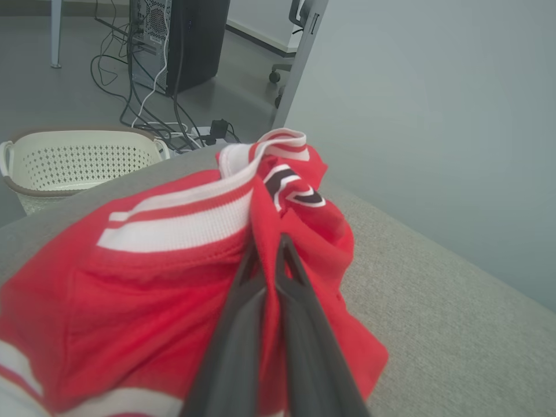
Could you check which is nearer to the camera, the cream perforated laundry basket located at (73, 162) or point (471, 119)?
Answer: point (471, 119)
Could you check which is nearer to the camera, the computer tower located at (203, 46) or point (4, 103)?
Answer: point (4, 103)
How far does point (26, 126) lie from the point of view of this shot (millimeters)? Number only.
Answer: 869
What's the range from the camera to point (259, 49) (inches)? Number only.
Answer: 98.2
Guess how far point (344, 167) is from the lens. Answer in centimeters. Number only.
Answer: 64.1
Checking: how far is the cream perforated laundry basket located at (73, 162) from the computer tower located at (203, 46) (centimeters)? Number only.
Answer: 92.5
